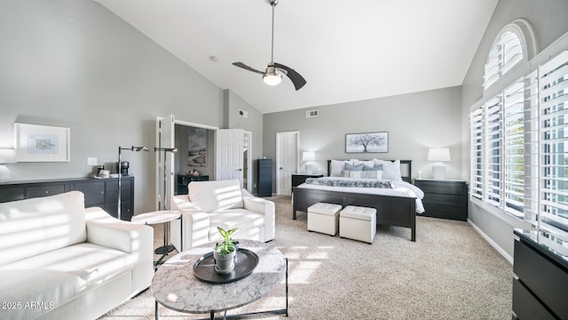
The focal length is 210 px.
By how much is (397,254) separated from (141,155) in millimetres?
4932

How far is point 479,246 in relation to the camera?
2936mm

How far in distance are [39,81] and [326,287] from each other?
4826mm

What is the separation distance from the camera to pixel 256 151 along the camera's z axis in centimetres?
705

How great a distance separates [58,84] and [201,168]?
378cm

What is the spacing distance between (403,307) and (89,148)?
4.97 metres

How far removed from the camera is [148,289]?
6.42ft

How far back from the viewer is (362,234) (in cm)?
304

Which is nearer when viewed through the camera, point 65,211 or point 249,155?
point 65,211

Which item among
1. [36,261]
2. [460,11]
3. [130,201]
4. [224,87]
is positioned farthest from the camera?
[224,87]

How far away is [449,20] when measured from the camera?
3.20 meters

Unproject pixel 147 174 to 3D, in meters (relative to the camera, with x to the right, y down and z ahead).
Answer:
(-2.91, 0.31, 4.39)

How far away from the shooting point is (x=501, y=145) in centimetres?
271

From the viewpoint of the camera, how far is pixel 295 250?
2.80 m

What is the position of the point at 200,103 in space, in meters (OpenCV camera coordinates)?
(-2.20, -1.48, 5.41)

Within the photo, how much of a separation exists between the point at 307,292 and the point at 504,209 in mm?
2721

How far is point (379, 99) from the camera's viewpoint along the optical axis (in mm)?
5516

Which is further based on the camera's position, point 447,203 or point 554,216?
point 447,203

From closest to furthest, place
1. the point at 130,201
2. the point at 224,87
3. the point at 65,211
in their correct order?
1. the point at 65,211
2. the point at 130,201
3. the point at 224,87

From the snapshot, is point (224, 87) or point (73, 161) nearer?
point (73, 161)

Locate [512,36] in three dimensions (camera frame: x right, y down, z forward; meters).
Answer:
(2.96, -1.59, 2.66)

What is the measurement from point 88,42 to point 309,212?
4759 mm

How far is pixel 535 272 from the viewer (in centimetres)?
107
